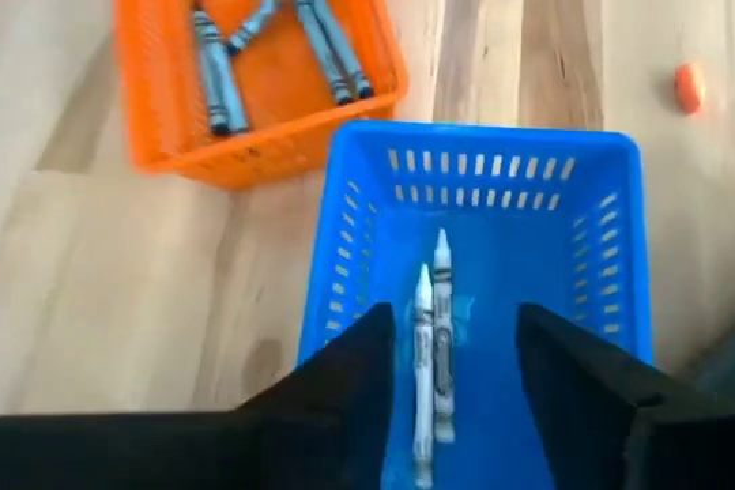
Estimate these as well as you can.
[request] Which way, right or left, should the view swing so the shot moves off the white crayon seen at (x=444, y=332) and onto the grey-white crayon seen at (x=308, y=19)?
[reply] Left.
[request] If pixel rows were numbered from the bottom of the photo upward, which of the white crayon seen at (x=444, y=332) or the grey-white crayon seen at (x=308, y=19) would sit on a lower-numbered row?
[reply] The white crayon.
[request] Listing them right to left as the camera sees them, which should I name first, the white crayon seen at (x=444, y=332) or the grey-white crayon seen at (x=308, y=19)?
[reply] The white crayon.
[request] Imagine arms parked at each side of the frame. Which arm, left or right, would need to stretch less to reach the blue basket seen at (x=528, y=192)?
[reply] Right.
[request] Which way should the gripper drift, left or right, to bump into the blue basket seen at (x=528, y=192)?
[reply] Right.
